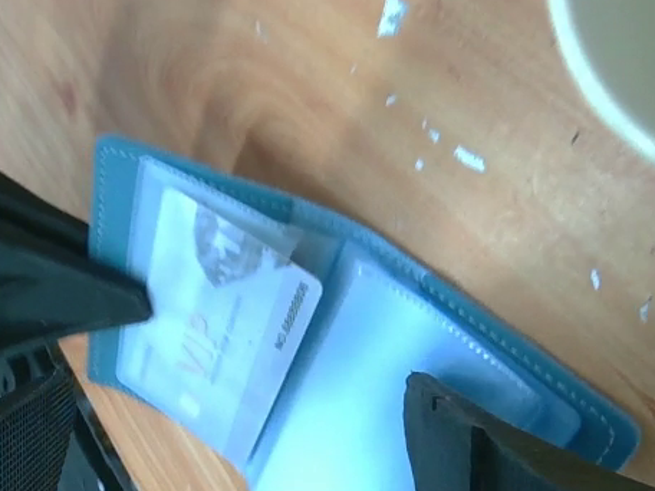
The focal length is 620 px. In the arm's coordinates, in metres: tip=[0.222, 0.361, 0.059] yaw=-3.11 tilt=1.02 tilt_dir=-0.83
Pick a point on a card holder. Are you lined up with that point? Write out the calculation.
Card holder: pixel (397, 325)
Where the gripper would land if it went straight down: (328, 366)
Offset right in the picture ≈ 0.022 m
Offset up in the picture ≈ 0.014 m
Picture right, in the arm's axes = (cos(yaw), sin(yaw)) = (cos(-3.11), sin(-3.11)) = (-1.000, -0.032)
Picture up, in the arm's axes = (-sin(yaw), cos(yaw)) = (0.032, -1.000)
Move = offset right × picture right + offset up × picture up = 0.022 × (-1.000, -0.032) + 0.014 × (0.032, -1.000) = (-0.022, -0.015) m
New position = tip + move = (0.222, 0.361) + (-0.022, -0.015) = (0.200, 0.346) m
Length of the move = √((-0.022)² + (-0.015)²) = 0.027 m
Lined up (within 0.02 m)? 0.027 ≥ 0.02, so no
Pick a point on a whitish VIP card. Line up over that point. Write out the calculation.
Whitish VIP card: pixel (207, 355)
Where the gripper would land if it went straight down: (328, 366)
Offset right in the picture ≈ -0.041 m
Offset up in the picture ≈ -0.003 m
Picture right, in the arm's axes = (cos(yaw), sin(yaw)) = (cos(-3.11), sin(-3.11)) = (-1.000, -0.032)
Picture up, in the arm's axes = (-sin(yaw), cos(yaw)) = (0.032, -1.000)
Move = offset right × picture right + offset up × picture up = -0.041 × (-1.000, -0.032) + (-0.003) × (0.032, -1.000) = (0.041, 0.004) m
New position = tip + move = (0.222, 0.361) + (0.041, 0.004) = (0.263, 0.365) m
Length of the move = √(0.041² + 0.004²) = 0.041 m
Lined up before moving (within 0.02 m)? 0.041 ≥ 0.02, so no
